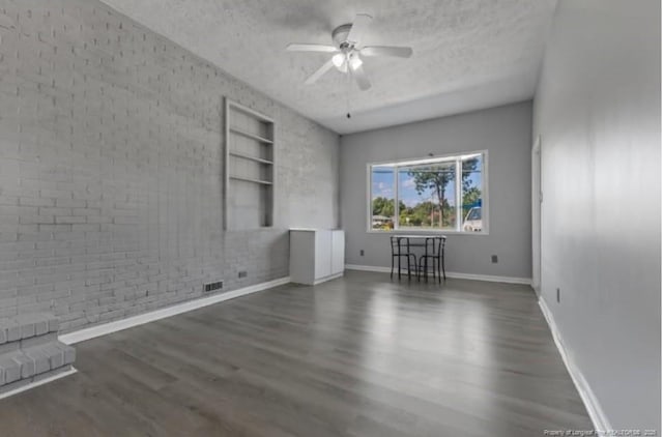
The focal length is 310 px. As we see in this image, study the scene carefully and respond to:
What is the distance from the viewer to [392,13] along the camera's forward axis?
9.59ft

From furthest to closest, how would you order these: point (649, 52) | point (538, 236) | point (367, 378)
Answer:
1. point (538, 236)
2. point (367, 378)
3. point (649, 52)

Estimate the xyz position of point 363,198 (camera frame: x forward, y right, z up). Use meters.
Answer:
(6.69, 0.68, 0.44)

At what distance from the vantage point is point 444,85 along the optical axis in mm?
4461

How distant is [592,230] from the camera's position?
173cm

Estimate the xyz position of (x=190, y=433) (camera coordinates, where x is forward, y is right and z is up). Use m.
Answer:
(1.50, -0.69, -1.04)

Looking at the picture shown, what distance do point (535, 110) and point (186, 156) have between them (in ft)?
16.1

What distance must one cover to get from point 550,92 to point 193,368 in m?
4.05

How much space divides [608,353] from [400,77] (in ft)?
12.4

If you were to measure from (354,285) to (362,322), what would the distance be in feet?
6.03

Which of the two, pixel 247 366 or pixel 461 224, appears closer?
pixel 247 366

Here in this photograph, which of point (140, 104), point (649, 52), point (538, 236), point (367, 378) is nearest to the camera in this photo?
point (649, 52)

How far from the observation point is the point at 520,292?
4.44 metres

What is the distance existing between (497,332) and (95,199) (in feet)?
12.6

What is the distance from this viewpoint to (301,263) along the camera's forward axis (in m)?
5.11

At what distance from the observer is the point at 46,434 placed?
4.92ft

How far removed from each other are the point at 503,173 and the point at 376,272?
2897 mm

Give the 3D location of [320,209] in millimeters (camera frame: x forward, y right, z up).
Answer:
(6238, -220, 178)

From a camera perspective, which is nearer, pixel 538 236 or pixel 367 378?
pixel 367 378

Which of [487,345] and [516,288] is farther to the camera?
[516,288]

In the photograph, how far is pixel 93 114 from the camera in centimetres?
279

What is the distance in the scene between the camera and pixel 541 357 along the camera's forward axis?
231 centimetres

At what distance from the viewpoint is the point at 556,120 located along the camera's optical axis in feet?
9.00
